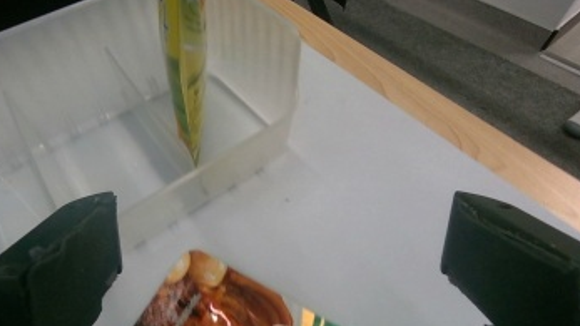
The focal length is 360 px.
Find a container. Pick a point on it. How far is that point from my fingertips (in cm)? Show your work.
Where the fingertips would meet: at (278, 208), depth ≈ 11.2 cm
Container: at (35, 117), depth ≈ 27.5 cm
Ahead = object depth − fingertip depth = 27.5 − 11.2 = 16.3 cm
Right of the fingertips ≈ -17.2 cm
Down from the fingertips ≈ -5.9 cm
Straight-line distance = √(ahead² + right² + down²) = √(16.3² + (-17.2)² + (-5.9)²) = 24.4 cm
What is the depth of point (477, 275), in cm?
7.8
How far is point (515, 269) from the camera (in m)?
0.068
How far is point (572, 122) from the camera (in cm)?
106.9
